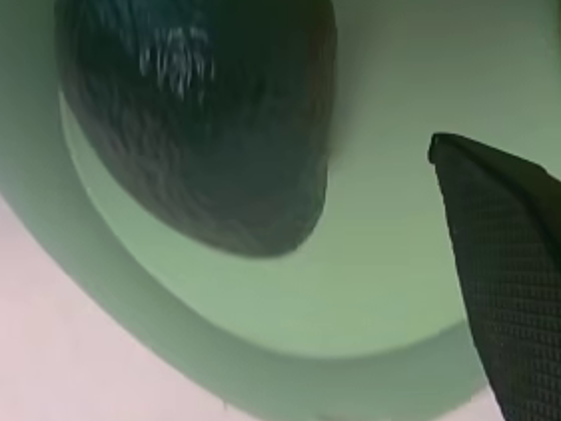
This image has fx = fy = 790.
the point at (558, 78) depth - 225 millimetres
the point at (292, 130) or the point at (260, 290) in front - the point at (292, 130)
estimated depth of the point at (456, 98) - 219 millimetres
